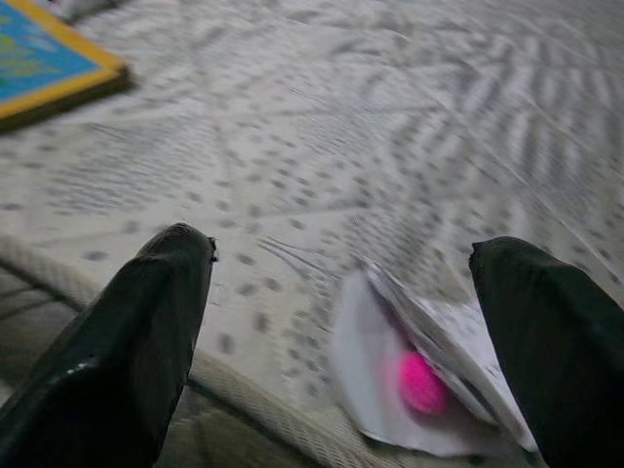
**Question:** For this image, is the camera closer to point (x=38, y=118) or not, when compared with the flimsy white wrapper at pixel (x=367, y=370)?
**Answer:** no

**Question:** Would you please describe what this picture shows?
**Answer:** Two dark gripper fingers reach over a pale patterned fabric surface, where a bright pink object sits in a folded piece of white paper and the corner of a blue and yellow item shows at the upper left.

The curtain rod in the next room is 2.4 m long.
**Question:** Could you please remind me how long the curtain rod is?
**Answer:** 2.4 m

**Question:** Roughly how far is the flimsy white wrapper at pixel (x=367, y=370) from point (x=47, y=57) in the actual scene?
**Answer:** around 11.3 inches

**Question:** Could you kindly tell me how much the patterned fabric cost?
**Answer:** Sorry, the photo can't show its price.

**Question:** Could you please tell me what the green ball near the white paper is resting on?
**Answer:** It's bright pink, not green; it's on white paper.

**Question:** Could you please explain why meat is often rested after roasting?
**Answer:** Resting lets the juices settle, so less is lost when the meat is carved.

